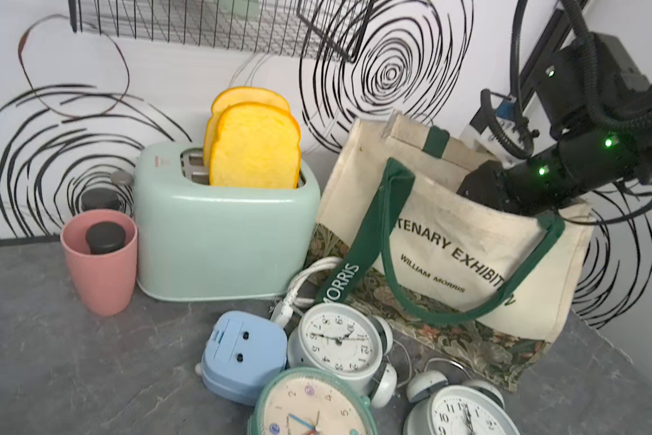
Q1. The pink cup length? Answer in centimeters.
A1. 11.8 cm

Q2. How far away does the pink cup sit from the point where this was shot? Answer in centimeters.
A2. 41.3 cm

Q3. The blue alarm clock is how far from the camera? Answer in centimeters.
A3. 41.5 cm

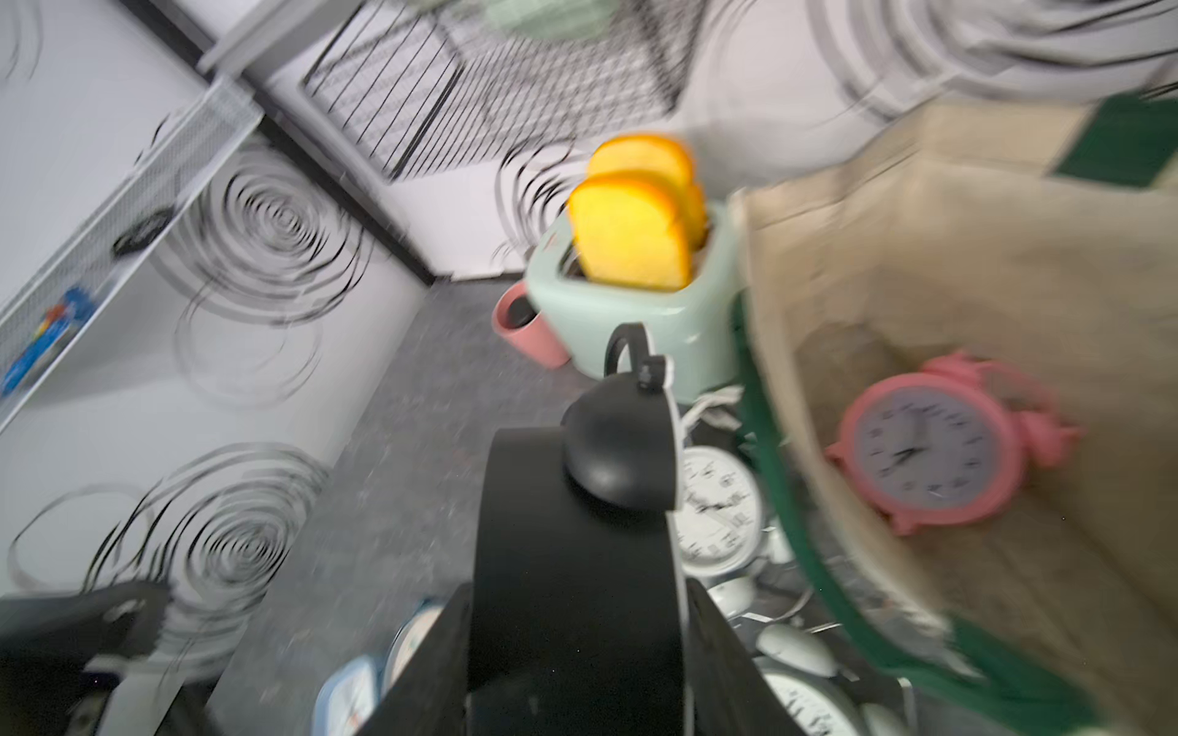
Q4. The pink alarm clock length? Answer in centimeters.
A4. 14.6 cm

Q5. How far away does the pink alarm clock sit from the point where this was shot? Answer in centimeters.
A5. 31.3 cm

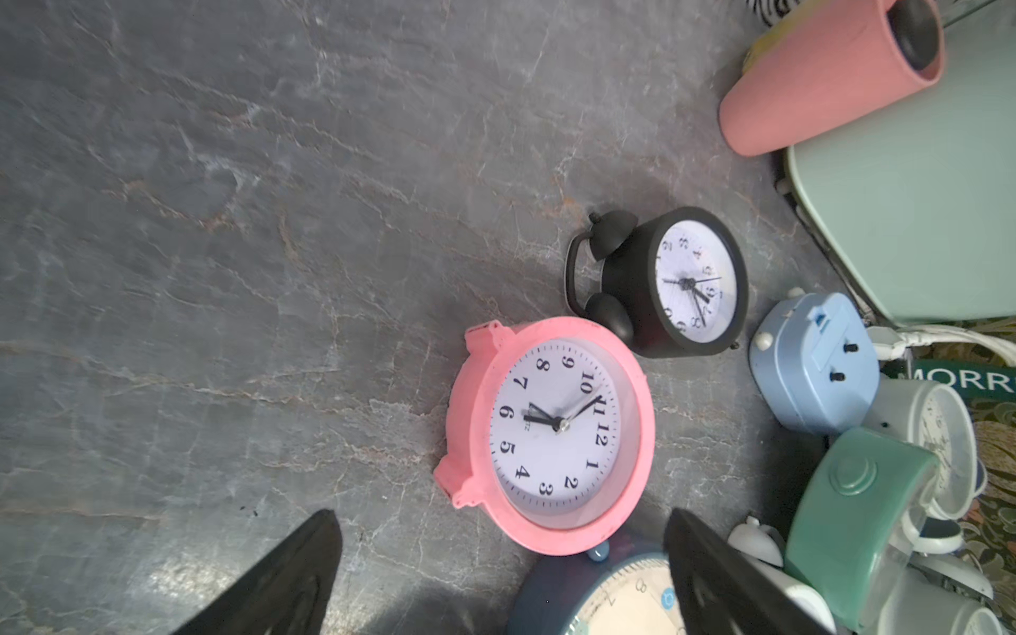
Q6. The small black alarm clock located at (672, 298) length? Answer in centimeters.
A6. 12.2 cm

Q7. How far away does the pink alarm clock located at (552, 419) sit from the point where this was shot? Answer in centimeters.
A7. 18.6 cm

